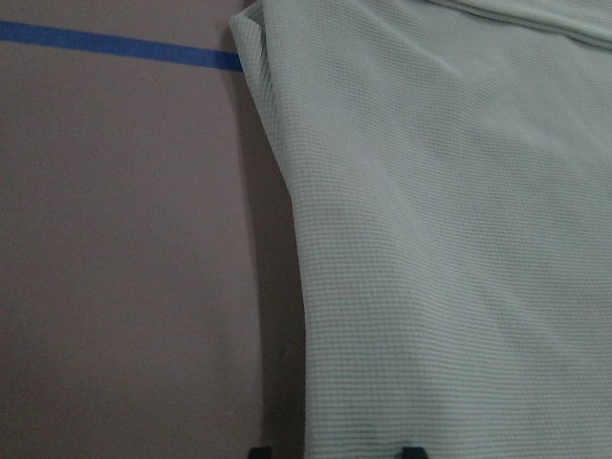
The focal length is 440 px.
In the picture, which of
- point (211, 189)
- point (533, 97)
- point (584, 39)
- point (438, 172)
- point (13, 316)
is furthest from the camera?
point (584, 39)

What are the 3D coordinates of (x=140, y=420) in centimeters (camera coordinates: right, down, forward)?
(-5.7, 6.5, 15.3)

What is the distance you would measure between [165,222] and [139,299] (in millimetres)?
32

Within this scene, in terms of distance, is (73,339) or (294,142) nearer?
(73,339)

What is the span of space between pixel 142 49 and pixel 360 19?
113 mm

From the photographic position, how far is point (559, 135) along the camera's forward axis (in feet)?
0.81

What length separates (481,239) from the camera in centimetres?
21.4

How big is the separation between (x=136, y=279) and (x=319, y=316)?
7.0 centimetres

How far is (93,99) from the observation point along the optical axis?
0.605ft

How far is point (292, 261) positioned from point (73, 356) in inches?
3.43

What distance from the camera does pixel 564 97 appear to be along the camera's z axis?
257 mm

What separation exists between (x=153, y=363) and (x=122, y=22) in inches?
5.92

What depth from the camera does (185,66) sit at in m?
0.20

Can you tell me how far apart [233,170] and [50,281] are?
8.2 centimetres

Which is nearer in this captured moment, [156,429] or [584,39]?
[156,429]

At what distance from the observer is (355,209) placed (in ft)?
0.59

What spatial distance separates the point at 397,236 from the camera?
0.605 ft

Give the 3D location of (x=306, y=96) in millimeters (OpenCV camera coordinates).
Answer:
(0, -63, 206)

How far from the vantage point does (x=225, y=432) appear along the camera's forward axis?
0.522ft

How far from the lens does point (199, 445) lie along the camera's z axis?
155mm

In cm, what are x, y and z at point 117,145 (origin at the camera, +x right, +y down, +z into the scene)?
(-7.7, -3.5, 18.1)

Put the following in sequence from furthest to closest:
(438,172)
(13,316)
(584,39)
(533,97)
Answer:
(584,39)
(533,97)
(438,172)
(13,316)

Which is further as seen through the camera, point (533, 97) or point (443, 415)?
point (533, 97)
